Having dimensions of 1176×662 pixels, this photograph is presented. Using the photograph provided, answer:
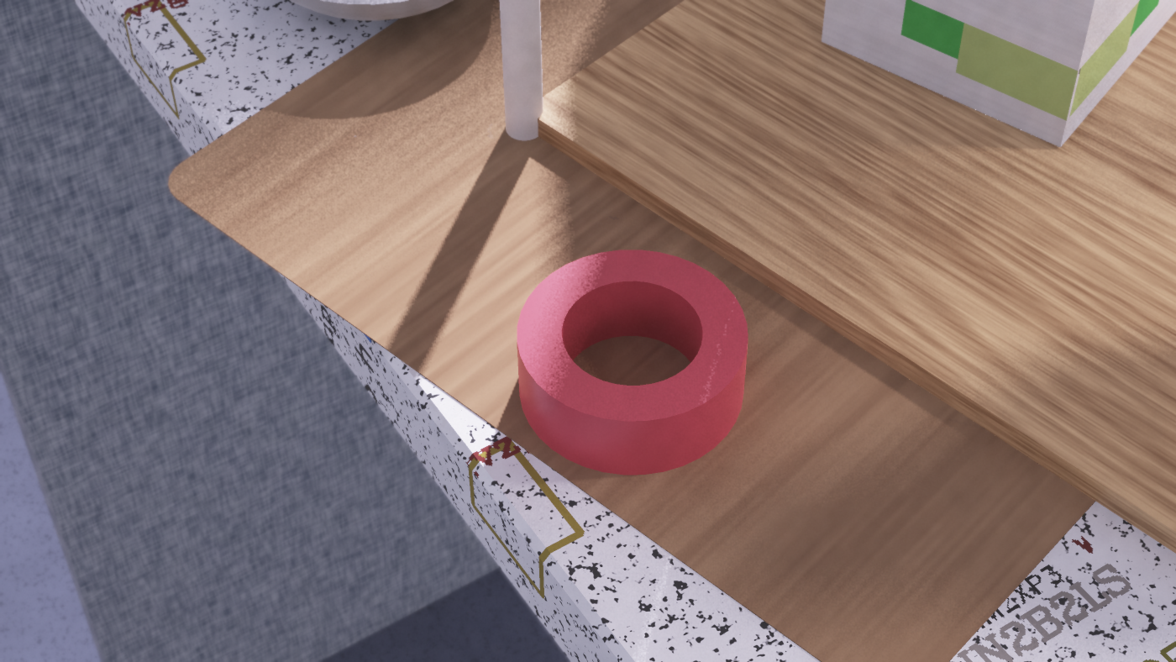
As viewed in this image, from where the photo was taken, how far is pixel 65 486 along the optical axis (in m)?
1.207

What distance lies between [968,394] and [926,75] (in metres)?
0.106

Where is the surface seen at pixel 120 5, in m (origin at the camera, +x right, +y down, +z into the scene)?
(-0.133, -0.092, 0.558)

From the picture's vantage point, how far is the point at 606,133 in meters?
0.509

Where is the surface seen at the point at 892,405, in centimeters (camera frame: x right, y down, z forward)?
(7.1, 1.7, 45.5)

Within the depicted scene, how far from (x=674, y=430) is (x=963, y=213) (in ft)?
0.349

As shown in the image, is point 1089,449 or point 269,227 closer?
point 1089,449

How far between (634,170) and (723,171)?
0.023 m

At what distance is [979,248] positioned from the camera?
0.481 metres

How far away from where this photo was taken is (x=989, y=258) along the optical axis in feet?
1.569

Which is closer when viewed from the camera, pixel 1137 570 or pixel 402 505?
pixel 1137 570

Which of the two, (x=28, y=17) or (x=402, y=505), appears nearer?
(x=28, y=17)

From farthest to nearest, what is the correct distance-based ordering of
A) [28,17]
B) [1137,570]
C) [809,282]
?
[28,17]
[809,282]
[1137,570]

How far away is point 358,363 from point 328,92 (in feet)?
0.272

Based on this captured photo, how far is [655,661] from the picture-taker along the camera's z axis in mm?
410

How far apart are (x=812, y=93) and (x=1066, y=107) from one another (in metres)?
0.066

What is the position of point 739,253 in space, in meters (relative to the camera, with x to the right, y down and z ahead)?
(0.037, -0.019, 0.482)

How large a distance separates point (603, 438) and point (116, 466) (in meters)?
0.843

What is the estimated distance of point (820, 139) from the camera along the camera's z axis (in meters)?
0.508

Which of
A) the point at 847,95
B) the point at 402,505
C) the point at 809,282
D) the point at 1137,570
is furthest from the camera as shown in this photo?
the point at 402,505

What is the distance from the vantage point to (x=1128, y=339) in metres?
0.460

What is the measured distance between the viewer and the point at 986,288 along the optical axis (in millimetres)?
472

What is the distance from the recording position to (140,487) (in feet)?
4.090
